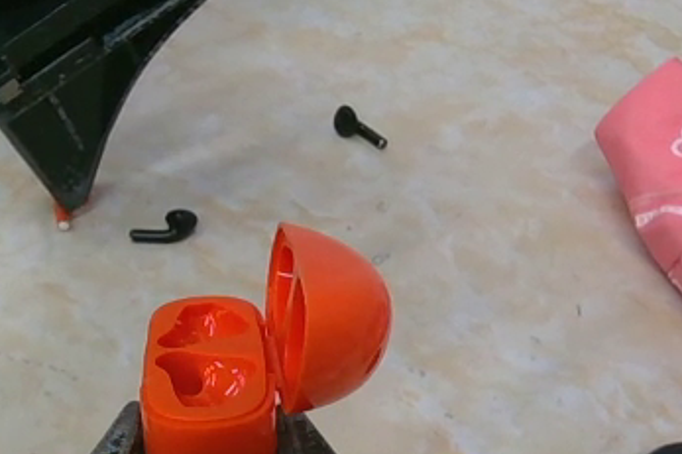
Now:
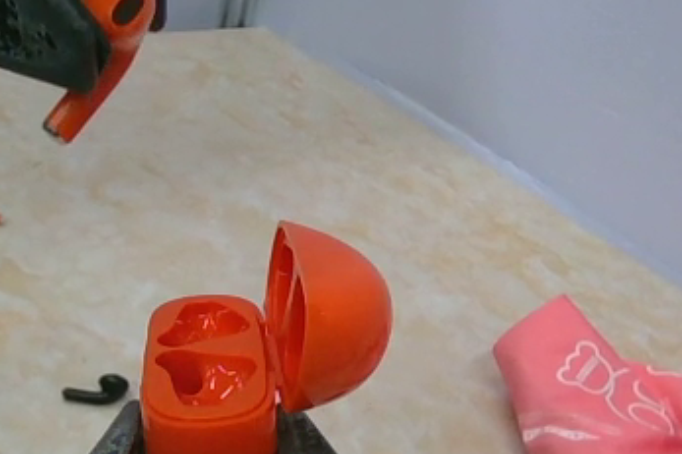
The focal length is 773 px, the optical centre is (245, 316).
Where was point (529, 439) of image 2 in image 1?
[643, 224]
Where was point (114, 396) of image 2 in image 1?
[183, 233]
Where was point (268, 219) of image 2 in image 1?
[331, 34]
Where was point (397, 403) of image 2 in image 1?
[490, 206]
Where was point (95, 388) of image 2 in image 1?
[162, 226]
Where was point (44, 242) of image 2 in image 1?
hidden
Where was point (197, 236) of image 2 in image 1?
[255, 63]
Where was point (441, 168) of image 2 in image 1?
out of view
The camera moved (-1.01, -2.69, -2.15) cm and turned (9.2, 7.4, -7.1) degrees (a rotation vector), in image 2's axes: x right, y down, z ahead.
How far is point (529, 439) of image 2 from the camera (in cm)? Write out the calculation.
Match in image 1: (643, 224)
Lens distortion: small
With the camera's turn undone = (643, 224) rotated by (-9.2, -7.4, 7.1) degrees = (524, 391)
Shift in y = 391 - 439 = -48 px
Pixels from centre = 391 - 316 = 75 px
Depth = (focal length * move down - pixels from centre * move ahead) / shift = (773 * (-2.69) - 75 * (-2.15)) / (-48) = (-2079.37 - (-161.25)) / (-48) = -1918.12 / (-48) = 40.0 cm
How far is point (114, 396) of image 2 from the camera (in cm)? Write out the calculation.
Match in image 1: (183, 233)
Lens distortion: small
With the camera's turn undone = (183, 233) rotated by (-9.2, -7.4, 7.1) degrees = (85, 344)
Shift in y = 344 - 396 = -52 px
Pixels from centre = 344 - 316 = 28 px
Depth = (focal length * move down - pixels from centre * move ahead) / shift = (773 * (-2.69) - 28 * (-2.15)) / (-52) = (-2079.37 - (-60.2)) / (-52) = -2019.17 / (-52) = 38.8 cm
